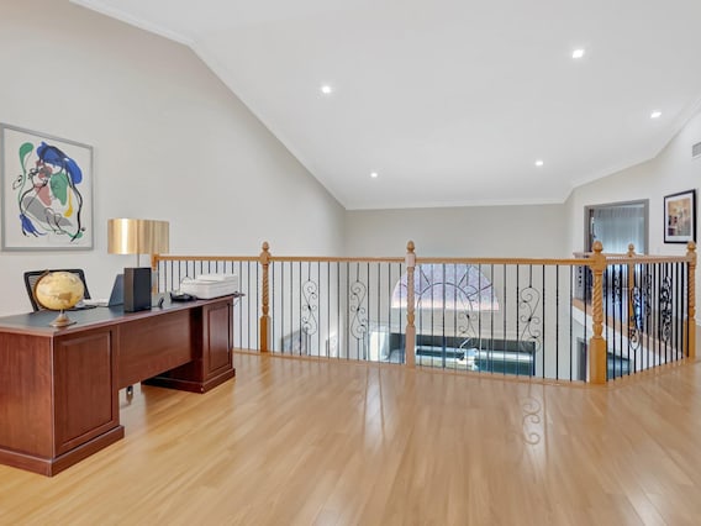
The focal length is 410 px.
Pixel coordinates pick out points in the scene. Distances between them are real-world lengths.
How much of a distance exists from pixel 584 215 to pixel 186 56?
7762 millimetres

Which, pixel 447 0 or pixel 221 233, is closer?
pixel 447 0

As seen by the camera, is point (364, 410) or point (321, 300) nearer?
point (364, 410)

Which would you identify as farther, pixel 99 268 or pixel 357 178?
pixel 357 178

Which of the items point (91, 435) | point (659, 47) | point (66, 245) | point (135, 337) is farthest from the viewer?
point (659, 47)

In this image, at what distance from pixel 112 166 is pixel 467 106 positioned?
181 inches

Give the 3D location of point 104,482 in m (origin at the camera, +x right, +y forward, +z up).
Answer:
(-1.22, 2.02, -1.09)

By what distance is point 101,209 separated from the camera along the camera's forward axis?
13.6 ft

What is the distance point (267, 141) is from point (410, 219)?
15.4 feet

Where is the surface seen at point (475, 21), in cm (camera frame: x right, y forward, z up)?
(132, 433, 254)

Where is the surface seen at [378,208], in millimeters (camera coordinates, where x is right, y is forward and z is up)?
(718, 10572, 1420)

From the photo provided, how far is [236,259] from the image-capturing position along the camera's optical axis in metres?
4.66

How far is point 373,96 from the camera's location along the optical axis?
572 cm

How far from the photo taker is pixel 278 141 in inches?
281

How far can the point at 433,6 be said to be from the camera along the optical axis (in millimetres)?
4170

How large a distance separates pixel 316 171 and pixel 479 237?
4.30 metres

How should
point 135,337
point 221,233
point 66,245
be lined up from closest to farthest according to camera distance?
point 135,337, point 66,245, point 221,233

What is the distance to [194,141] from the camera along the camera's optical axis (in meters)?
5.34

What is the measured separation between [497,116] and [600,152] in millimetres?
2438

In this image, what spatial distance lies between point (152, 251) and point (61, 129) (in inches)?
53.5

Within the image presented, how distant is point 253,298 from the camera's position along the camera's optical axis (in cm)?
647

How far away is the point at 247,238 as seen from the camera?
643 centimetres

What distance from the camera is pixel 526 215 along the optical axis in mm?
9730
